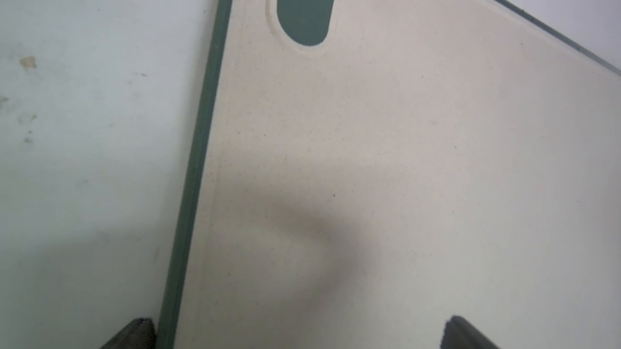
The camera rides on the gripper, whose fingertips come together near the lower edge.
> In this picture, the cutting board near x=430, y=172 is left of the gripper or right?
Right
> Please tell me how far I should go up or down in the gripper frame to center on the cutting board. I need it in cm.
Up 1.9 centimeters
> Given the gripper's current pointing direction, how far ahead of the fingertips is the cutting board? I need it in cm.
6.6 centimeters
